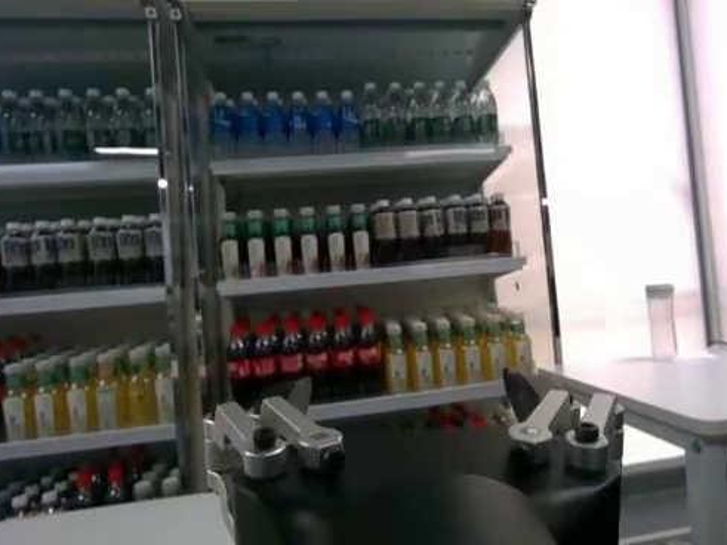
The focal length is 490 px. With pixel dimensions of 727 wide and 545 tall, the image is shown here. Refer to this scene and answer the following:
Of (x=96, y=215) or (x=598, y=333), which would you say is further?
(x=598, y=333)

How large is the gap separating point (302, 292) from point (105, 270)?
567mm

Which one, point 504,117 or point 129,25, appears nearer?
point 129,25

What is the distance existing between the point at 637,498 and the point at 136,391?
1.884 meters

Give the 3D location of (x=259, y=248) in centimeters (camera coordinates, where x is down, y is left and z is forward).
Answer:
(-6.7, 28.2, 137.4)

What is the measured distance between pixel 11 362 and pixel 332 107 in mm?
1104

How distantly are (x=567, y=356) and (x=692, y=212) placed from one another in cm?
85.8

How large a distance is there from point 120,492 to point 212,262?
24.57 inches

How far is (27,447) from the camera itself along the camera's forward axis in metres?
1.246

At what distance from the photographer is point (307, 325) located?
1.380m

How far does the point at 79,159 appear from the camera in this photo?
4.603ft

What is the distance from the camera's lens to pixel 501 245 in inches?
56.56

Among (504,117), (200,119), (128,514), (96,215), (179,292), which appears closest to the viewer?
(128,514)

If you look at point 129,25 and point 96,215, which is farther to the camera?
point 96,215

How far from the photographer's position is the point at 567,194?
1.987 m

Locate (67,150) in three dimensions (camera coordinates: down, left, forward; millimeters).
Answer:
(-332, 803, 1389)

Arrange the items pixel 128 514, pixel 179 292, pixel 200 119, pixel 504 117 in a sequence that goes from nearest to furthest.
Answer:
pixel 128 514, pixel 179 292, pixel 200 119, pixel 504 117

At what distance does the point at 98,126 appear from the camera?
138.1 centimetres

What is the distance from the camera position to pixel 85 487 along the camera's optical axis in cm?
127.7

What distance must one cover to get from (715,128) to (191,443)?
239.6cm

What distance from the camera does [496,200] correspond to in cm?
144.1

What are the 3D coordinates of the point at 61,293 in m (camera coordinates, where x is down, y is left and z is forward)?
(0.055, 0.768, 1.301)

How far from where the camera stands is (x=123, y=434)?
126.7cm
